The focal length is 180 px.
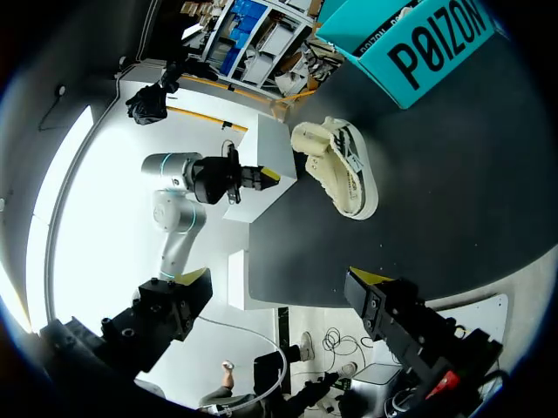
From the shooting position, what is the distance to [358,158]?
12.96 inches

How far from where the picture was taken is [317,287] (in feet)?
1.334

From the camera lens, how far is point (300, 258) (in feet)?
1.611

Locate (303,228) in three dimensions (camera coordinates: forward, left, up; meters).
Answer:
(0.503, -0.067, -0.058)

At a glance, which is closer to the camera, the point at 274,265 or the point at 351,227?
the point at 351,227

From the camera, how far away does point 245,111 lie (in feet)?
6.989

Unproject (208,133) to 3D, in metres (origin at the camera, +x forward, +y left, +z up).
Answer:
(1.852, 0.801, 0.837)

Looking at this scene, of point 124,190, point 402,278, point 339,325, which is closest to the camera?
point 402,278

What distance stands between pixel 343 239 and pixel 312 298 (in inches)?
6.78

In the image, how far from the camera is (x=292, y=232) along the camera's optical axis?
0.549 metres

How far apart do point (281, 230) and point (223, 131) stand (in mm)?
1769

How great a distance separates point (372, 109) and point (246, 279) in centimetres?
121.5

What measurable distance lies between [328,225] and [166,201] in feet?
1.298

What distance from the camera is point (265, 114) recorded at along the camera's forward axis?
2259mm

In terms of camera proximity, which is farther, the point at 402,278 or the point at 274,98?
the point at 274,98

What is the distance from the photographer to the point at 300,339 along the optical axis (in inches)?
55.99

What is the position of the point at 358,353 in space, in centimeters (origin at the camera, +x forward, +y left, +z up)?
(87.9, -54.7, -100.8)

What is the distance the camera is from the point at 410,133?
25.8cm

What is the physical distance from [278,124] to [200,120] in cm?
164.3

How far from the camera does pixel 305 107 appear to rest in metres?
0.617

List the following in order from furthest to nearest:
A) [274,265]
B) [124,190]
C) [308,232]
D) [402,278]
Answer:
[124,190] → [274,265] → [308,232] → [402,278]

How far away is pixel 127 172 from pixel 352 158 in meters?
1.920

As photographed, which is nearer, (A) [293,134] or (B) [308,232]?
(A) [293,134]
